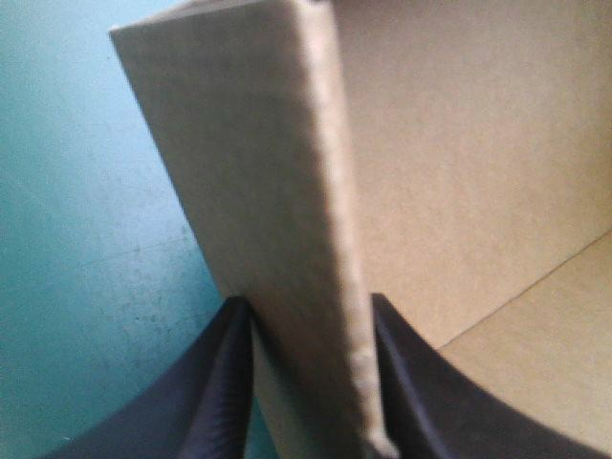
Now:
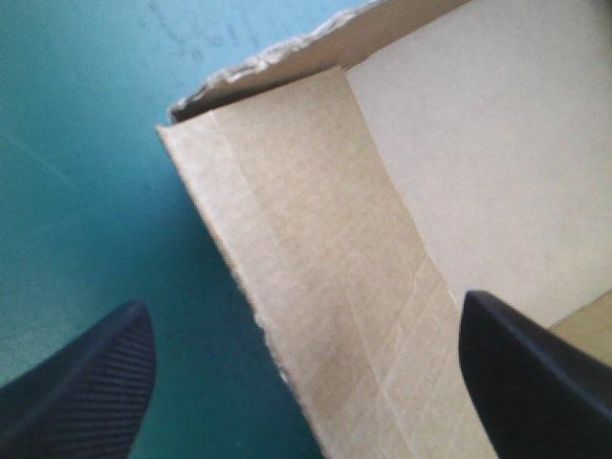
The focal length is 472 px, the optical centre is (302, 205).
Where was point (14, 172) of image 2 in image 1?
[26, 232]
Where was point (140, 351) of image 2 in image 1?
on the gripper
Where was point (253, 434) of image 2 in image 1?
out of view
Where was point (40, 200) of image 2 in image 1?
[41, 254]
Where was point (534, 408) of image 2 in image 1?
on the gripper
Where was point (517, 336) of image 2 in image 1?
on the gripper
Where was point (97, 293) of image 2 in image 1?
[69, 329]
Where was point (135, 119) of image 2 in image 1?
[123, 202]
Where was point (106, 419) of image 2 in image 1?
on the gripper
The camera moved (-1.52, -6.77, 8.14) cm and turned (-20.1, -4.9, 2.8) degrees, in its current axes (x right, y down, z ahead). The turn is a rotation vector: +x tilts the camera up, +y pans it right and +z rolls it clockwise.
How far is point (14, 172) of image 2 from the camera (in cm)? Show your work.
Match in image 1: (26, 232)
Lens distortion: small
Without the rotation = (26, 232) rotated by (20.1, 4.9, -2.8) degrees = (67, 78)
Parallax in y = 78 - 172 = -94 px
Pixels from centre = 78 - 205 = -127 px
Depth = (focal length · move down - pixels from centre · move ahead) / parallax = (472 · (-6.77) - (-127) · 8.14) / (-94) = (-3195.44 - (-1033.78)) / (-94) = -2161.66 / (-94) = 23.0 cm
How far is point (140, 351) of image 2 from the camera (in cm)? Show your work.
Match in image 1: it moves with the camera, so can't triangulate
Estimated depth ≈ 10.9 cm
